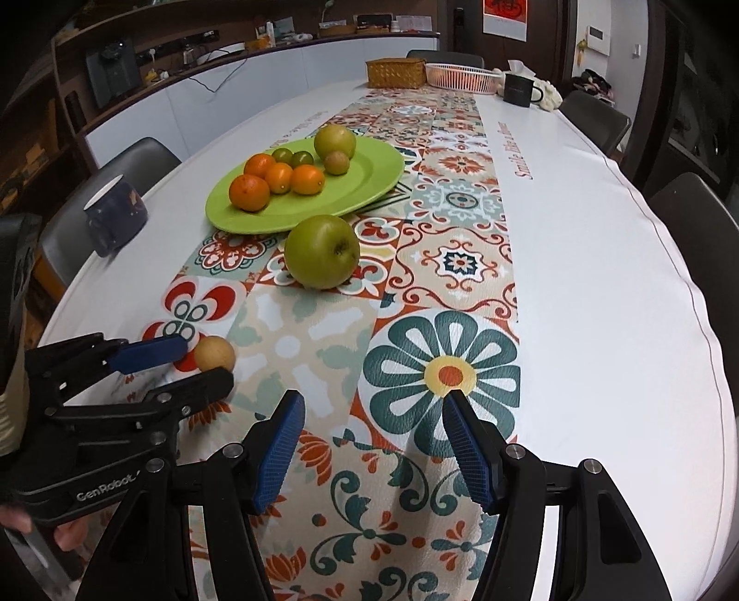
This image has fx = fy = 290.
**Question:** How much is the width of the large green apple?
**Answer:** approximately 4.9 cm

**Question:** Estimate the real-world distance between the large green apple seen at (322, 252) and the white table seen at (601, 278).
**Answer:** approximately 22.9 cm

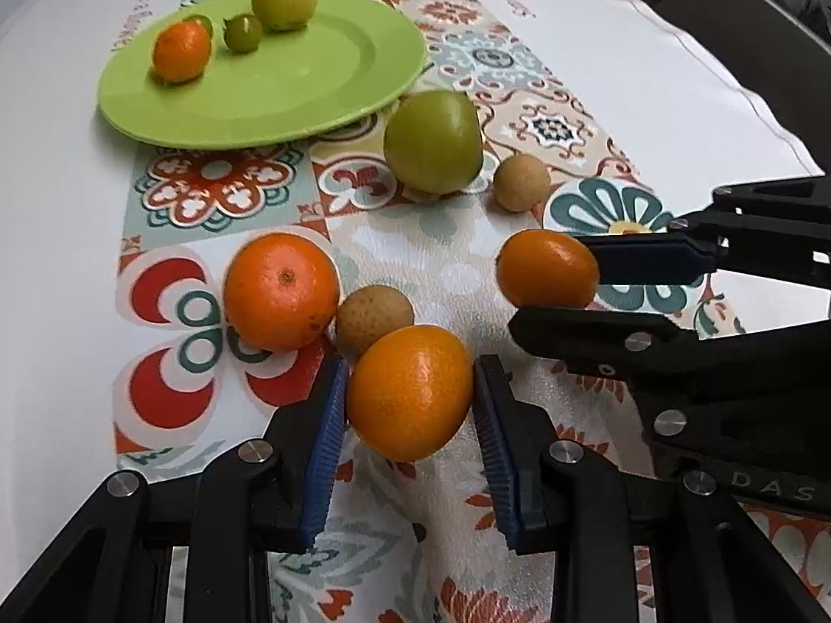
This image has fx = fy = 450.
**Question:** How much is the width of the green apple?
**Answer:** approximately 4.3 cm

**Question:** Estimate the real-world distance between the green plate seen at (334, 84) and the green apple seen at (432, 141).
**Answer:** approximately 10.8 cm

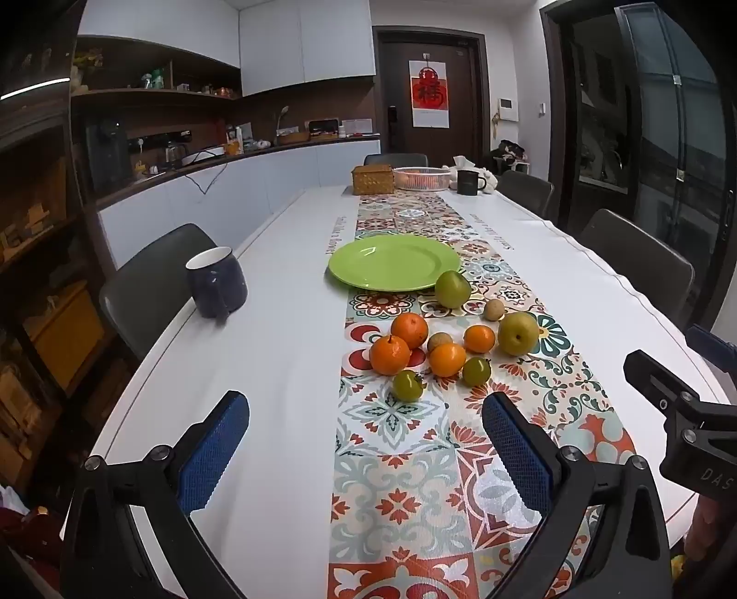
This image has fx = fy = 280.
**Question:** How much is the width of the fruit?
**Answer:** approximately 3.7 cm

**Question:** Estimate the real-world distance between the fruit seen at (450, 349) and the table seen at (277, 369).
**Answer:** approximately 18.4 cm

